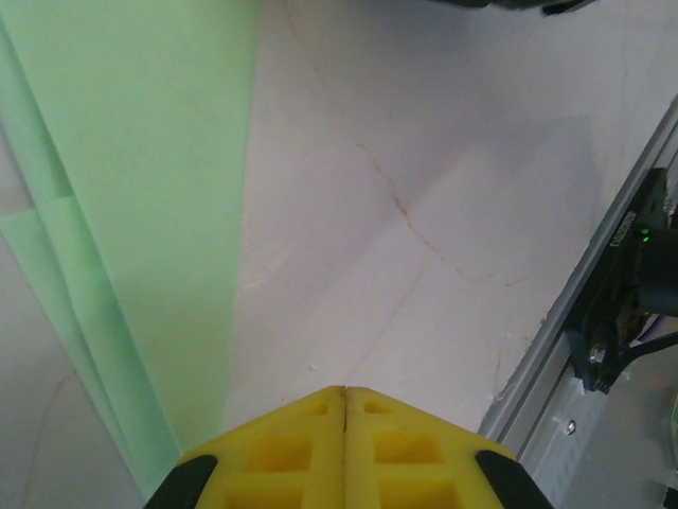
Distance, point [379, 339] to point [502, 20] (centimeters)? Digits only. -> 13.9
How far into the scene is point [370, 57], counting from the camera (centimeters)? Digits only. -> 12.4
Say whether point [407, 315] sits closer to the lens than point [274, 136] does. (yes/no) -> No.
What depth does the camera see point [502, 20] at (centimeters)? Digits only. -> 16.9
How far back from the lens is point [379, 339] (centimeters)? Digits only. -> 14.1
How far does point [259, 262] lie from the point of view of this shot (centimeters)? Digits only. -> 10.6
